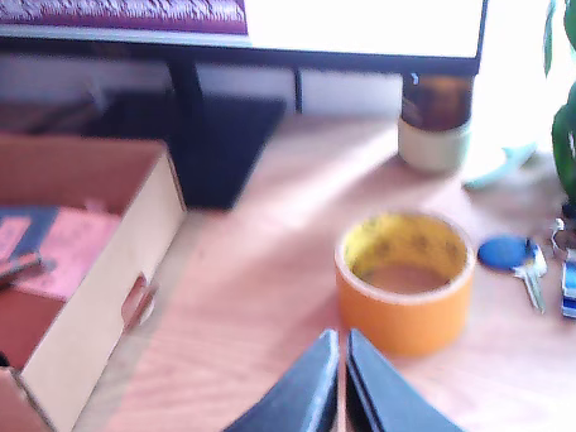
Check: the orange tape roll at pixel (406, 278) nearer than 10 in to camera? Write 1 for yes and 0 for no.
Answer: 0
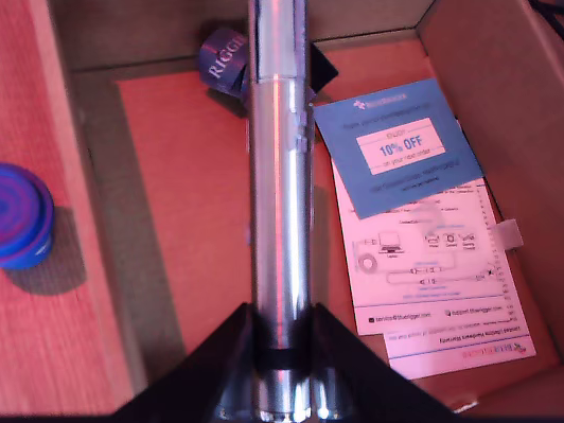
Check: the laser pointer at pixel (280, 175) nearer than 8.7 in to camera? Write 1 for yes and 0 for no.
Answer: 1
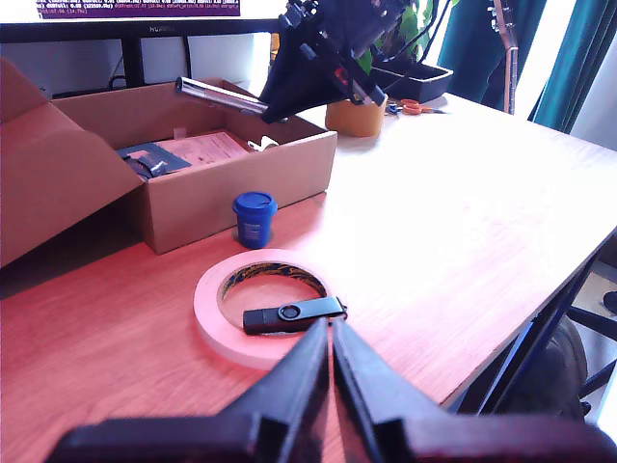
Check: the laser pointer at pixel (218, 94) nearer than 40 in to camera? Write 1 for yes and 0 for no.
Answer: 1
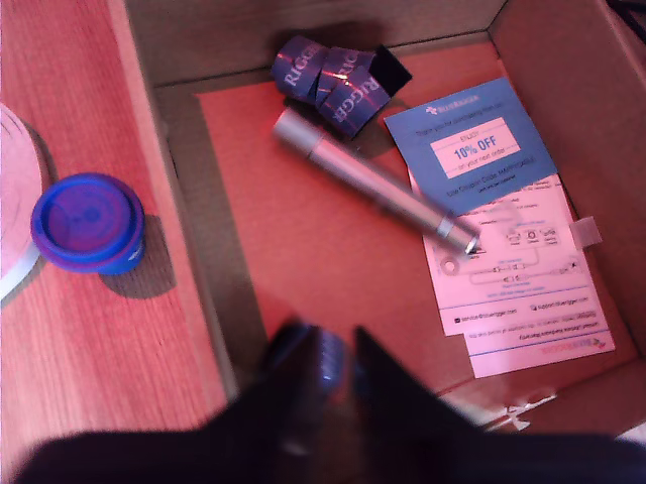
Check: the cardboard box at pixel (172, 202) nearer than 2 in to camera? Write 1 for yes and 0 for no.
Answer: 0
